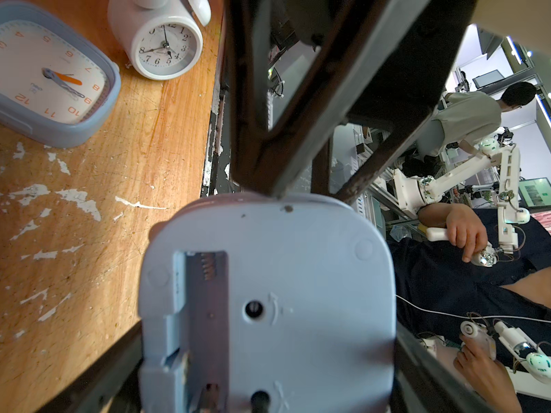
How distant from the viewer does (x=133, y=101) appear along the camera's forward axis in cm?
25.2

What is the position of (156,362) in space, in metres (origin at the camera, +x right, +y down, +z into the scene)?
(-0.037, 0.045, 0.071)

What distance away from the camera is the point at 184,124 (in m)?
0.30

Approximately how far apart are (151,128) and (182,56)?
0.09m

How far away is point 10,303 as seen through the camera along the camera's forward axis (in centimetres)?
15.9

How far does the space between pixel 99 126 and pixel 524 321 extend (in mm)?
1109

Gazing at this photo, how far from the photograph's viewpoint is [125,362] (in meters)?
0.07

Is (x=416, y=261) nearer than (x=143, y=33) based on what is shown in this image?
No

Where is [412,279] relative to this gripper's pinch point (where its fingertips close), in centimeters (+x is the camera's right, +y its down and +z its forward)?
(50.8, 20.4, 79.1)

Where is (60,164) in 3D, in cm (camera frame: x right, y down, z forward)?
(-18.9, -3.4, 19.4)

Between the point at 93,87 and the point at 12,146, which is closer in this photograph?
the point at 12,146

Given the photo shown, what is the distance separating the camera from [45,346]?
0.550 feet

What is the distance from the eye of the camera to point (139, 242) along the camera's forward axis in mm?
229

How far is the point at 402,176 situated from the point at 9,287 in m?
1.01

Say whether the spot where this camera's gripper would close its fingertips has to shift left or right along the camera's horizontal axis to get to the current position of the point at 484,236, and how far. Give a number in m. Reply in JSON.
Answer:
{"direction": "right", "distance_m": 0.621}

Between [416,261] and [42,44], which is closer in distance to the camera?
[42,44]

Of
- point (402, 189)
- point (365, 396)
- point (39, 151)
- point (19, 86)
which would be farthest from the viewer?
point (402, 189)

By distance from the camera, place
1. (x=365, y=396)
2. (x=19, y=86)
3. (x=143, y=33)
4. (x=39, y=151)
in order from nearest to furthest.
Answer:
1. (x=365, y=396)
2. (x=19, y=86)
3. (x=39, y=151)
4. (x=143, y=33)

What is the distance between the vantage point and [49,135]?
7.06 inches

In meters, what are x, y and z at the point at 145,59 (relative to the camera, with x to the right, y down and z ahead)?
(-0.142, -0.150, 0.242)

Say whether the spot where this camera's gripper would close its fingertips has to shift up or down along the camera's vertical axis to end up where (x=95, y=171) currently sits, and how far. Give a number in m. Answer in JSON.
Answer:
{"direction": "up", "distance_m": 0.079}

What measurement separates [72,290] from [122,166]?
11.4 cm

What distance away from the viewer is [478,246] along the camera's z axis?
2.355ft

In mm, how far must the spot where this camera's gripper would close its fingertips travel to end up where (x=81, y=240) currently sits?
193

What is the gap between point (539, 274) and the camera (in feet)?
2.52

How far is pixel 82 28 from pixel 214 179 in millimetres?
201

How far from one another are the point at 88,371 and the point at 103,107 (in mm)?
213
